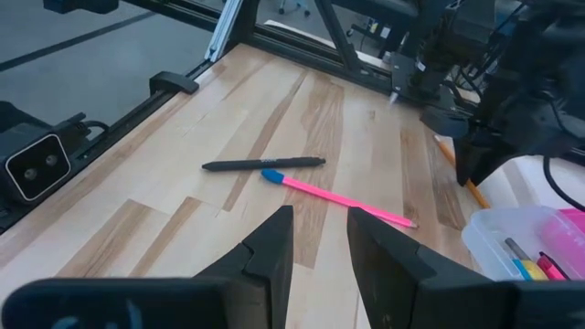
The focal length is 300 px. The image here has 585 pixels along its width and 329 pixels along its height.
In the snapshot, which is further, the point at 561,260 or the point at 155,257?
the point at 561,260

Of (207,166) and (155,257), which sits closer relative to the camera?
(155,257)

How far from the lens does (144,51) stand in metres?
2.153

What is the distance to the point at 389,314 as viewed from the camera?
0.071m

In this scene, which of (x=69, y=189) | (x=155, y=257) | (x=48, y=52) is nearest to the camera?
(x=155, y=257)

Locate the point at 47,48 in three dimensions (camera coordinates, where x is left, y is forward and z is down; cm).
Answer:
(157.6, 188.8, -75.7)

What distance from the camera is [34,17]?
6.940ft

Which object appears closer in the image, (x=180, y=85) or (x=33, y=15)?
(x=180, y=85)

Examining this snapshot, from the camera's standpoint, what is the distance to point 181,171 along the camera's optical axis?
0.993 feet

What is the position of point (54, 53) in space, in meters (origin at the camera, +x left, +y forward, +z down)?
(1.523, 1.880, -0.725)

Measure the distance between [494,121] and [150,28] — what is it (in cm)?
275.8

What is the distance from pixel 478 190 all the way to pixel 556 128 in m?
0.130

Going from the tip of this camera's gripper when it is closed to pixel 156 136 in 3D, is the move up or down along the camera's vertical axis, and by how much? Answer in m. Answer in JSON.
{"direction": "up", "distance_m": 0.052}

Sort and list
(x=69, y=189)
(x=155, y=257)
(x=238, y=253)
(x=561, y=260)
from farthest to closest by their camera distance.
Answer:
1. (x=561, y=260)
2. (x=69, y=189)
3. (x=155, y=257)
4. (x=238, y=253)

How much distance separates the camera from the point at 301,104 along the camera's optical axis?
0.456 m

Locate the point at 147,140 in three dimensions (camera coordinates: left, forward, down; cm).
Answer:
(15.8, 32.3, -2.9)

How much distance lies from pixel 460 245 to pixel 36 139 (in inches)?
16.00

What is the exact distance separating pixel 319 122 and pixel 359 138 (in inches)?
2.46

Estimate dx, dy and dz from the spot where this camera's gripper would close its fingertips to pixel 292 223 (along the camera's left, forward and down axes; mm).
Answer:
(11, -17, -1)

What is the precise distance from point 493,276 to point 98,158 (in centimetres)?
40.7

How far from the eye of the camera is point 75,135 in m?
0.270

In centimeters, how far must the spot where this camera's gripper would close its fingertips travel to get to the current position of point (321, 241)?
18.4

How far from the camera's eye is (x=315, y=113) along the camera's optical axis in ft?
1.473

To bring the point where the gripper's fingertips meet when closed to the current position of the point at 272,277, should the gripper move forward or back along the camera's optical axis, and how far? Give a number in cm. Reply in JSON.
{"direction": "back", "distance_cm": 4.7}

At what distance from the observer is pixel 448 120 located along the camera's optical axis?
355 millimetres

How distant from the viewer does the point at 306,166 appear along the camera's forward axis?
14.04 inches

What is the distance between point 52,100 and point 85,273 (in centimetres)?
181.7
